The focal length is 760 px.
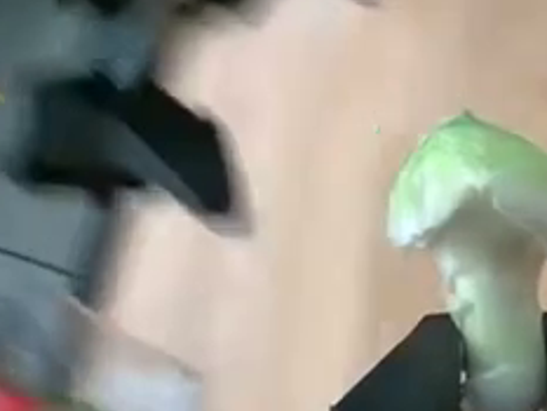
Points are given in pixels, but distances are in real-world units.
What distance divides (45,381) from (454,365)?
0.577m

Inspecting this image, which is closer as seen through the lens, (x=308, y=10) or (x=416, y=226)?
(x=416, y=226)

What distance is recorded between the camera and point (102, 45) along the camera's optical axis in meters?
0.270

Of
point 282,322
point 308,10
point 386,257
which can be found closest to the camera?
point 386,257

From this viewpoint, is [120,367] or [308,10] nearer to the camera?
[120,367]

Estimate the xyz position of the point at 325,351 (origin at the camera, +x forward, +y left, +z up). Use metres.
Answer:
(0.446, -0.031, -0.085)

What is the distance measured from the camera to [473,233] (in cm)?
9.7

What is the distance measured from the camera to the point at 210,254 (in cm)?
59.9

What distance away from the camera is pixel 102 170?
0.879ft

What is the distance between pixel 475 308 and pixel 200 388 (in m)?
0.443

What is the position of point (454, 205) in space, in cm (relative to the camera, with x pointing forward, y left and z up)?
(9.6, -2.3, 0.0)

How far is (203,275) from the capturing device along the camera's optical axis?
1.939 feet

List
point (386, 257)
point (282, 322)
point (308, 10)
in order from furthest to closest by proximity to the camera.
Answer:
point (308, 10)
point (282, 322)
point (386, 257)

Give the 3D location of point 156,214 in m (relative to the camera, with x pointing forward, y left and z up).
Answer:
(0.703, 0.099, -0.009)

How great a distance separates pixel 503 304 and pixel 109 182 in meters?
0.199

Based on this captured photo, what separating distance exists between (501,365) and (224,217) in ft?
0.510

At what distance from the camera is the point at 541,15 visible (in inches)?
17.83

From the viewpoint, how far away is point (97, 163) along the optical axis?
0.872 ft

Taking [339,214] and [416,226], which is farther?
[339,214]

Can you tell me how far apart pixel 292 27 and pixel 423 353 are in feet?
2.074

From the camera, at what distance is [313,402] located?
0.431 m

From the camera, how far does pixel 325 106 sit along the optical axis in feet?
1.919

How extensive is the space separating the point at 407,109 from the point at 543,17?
0.351ft
